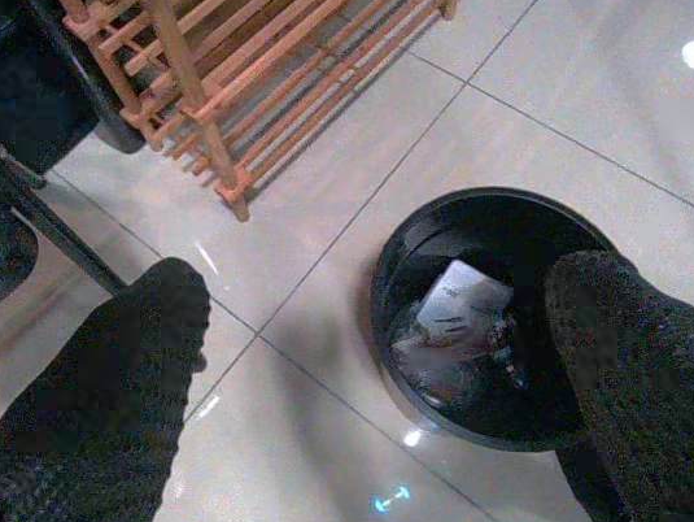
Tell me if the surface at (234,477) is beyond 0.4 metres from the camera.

Yes

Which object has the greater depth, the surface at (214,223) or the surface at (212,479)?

The surface at (214,223)

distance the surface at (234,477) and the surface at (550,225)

0.484 metres

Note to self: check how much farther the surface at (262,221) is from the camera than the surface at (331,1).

0.183 metres

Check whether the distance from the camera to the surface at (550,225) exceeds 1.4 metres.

No

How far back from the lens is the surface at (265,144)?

0.737 metres

